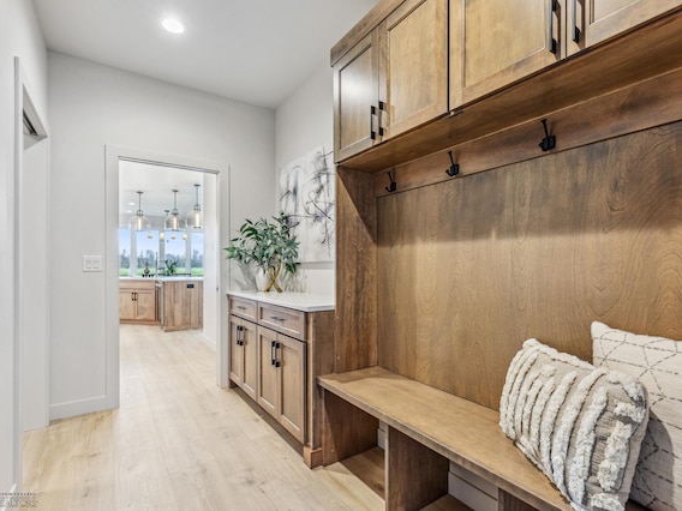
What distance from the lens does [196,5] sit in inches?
89.6

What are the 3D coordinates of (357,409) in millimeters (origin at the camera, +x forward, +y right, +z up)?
(2229, 101, -937)

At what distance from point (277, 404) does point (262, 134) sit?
8.43 ft

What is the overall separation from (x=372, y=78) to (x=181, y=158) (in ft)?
7.11

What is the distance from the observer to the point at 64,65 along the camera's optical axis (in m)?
2.85

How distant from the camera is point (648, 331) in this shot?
3.66ft

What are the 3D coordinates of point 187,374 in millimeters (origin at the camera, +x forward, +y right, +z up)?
(3798, -1561, -1222)

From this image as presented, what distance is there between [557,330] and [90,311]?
3.16m

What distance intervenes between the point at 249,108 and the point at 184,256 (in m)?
7.41

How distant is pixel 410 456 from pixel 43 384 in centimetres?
260

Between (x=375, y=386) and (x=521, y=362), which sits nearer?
(x=521, y=362)

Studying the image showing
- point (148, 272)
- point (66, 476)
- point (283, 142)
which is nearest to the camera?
point (66, 476)

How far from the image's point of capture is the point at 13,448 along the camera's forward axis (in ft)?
5.57

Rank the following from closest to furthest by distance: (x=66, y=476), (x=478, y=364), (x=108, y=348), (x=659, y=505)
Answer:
1. (x=659, y=505)
2. (x=478, y=364)
3. (x=66, y=476)
4. (x=108, y=348)

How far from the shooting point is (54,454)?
2275 mm

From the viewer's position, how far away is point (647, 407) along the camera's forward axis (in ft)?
2.88

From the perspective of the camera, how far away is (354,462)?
84.4 inches

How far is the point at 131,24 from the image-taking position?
248cm

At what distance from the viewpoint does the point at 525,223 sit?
1.47 m

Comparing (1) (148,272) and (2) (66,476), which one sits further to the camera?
(1) (148,272)

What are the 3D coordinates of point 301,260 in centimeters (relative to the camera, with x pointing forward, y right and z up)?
(314, -33, -5)

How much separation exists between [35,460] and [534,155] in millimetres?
3107

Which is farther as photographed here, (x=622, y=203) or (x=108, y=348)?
(x=108, y=348)
